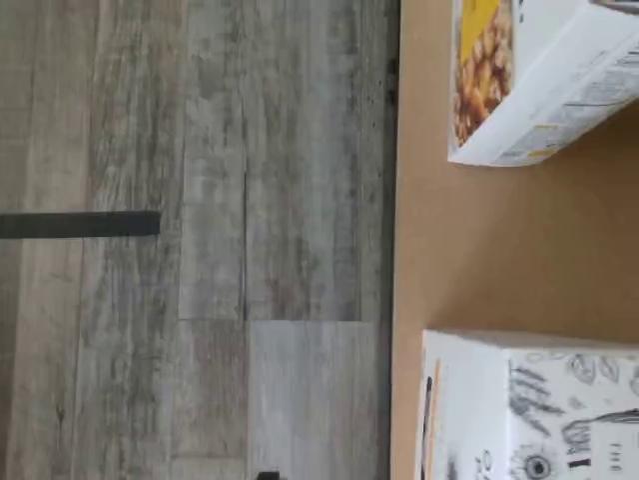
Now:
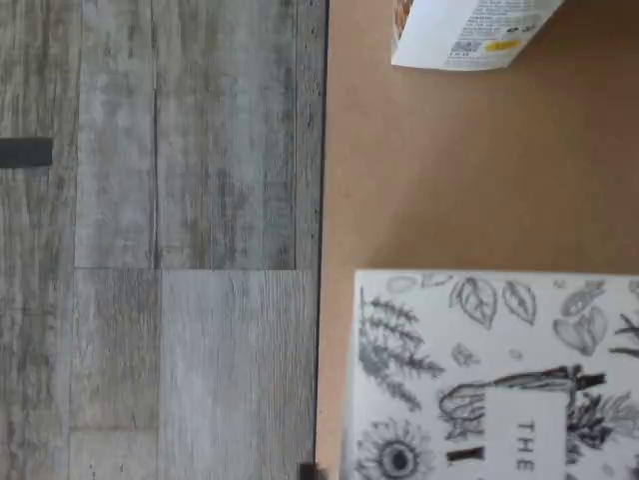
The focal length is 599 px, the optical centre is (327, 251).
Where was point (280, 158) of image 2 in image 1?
[347, 228]
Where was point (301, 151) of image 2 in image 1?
[364, 222]
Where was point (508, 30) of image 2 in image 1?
[547, 145]
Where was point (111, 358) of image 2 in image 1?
[207, 396]
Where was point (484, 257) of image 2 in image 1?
[526, 314]
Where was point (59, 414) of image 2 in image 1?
[162, 444]
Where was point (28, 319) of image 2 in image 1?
[137, 363]
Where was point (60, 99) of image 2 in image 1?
[167, 180]
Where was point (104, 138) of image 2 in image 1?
[203, 212]
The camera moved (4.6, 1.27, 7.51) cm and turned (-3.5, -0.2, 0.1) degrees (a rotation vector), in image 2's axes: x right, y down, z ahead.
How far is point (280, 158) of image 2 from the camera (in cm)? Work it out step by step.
In image 1: (347, 228)
Lens distortion: small
Without the rotation = (347, 228) rotated by (3.5, 0.2, -0.1) degrees = (349, 191)
Shift in x = 349 − 280 = 69 px
Pixels from centre = 349 − 327 = 22 px
Depth = (focal length × move right − pixels from centre × move ahead) ÷ shift = (599 × 4.6 − 22 × 7.51) ÷ 69 = (2755.4 − 165.22) ÷ 69 = 2590.18 ÷ 69 = 37.5 cm
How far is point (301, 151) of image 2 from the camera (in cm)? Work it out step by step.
In image 1: (364, 222)
Lens distortion: small
Without the rotation = (364, 222) rotated by (3.5, 0.2, -0.1) degrees = (366, 185)
Shift in x = 366 − 301 = 65 px
Pixels from centre = 366 − 327 = 39 px
Depth = (focal length × move right − pixels from centre × move ahead) ÷ shift = (599 × 4.6 − 39 × 7.51) ÷ 65 = (2755.4 − 292.89) ÷ 65 = 2462.51 ÷ 65 = 37.9 cm
